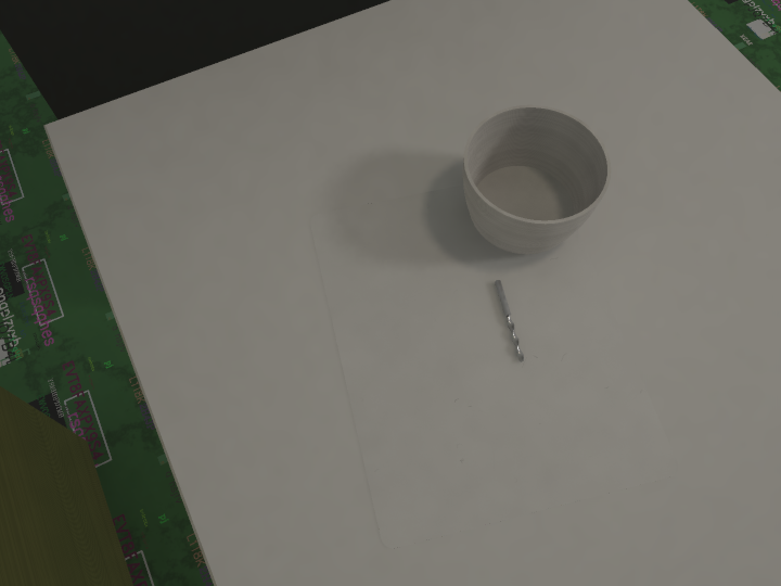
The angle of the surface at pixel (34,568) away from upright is 0 deg.
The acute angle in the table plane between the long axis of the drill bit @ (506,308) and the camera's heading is 12 deg.
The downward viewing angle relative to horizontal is 64 deg.
